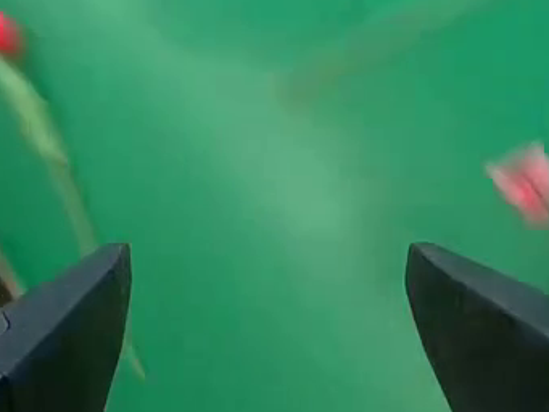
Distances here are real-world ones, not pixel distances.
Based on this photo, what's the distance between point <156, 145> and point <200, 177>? Roughly 4.5 centimeters.
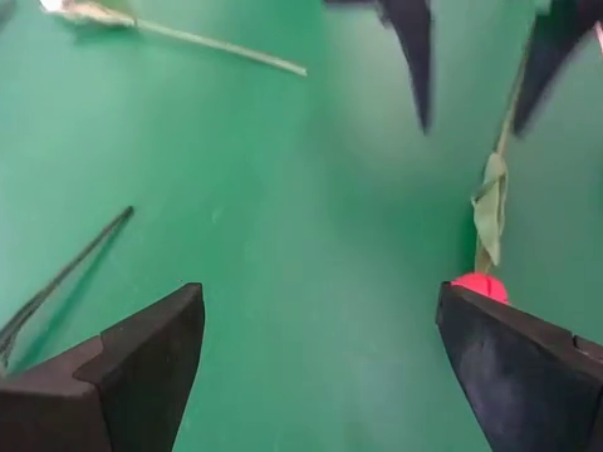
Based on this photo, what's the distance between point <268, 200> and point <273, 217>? Roughly 1.7 centimeters.
